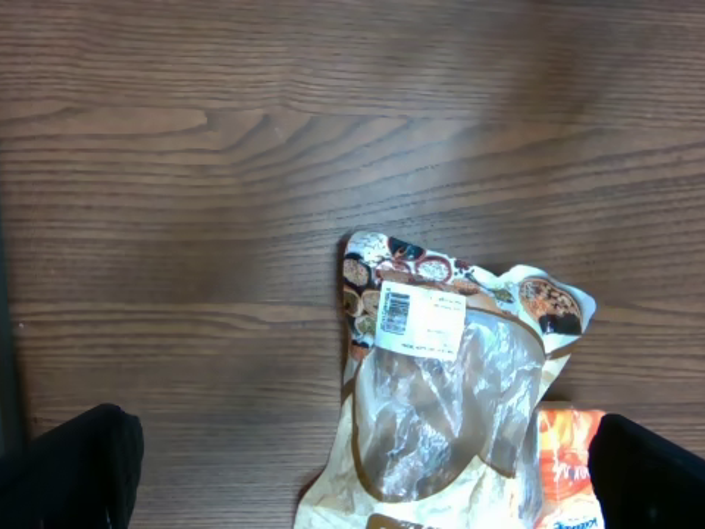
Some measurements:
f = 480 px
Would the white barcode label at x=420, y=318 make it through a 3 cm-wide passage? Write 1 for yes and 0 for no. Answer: 0
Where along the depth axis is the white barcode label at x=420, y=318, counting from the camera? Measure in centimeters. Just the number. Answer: 27.1
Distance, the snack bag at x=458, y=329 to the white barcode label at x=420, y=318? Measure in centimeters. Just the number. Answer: 2.3
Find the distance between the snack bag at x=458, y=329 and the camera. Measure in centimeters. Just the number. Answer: 27.1
